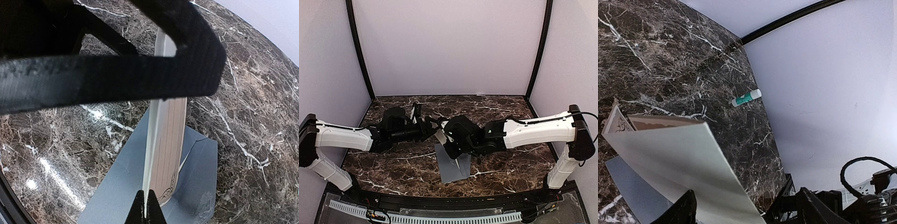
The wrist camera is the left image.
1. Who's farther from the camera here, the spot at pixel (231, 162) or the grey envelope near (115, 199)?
The spot at pixel (231, 162) is more distant.
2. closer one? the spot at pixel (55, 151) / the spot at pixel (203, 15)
I'd say the spot at pixel (55, 151).
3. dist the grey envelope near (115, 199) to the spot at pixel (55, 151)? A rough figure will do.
~12 centimeters
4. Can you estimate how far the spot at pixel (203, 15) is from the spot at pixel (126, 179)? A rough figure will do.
Looks like 43 centimeters.
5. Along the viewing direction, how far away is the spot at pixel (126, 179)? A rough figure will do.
Looks like 22 centimeters.
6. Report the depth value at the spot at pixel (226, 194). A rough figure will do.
Somewhere near 22 centimeters.
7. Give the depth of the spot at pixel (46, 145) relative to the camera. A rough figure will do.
Somewhere near 23 centimeters.
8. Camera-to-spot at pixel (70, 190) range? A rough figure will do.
21 centimeters or so.
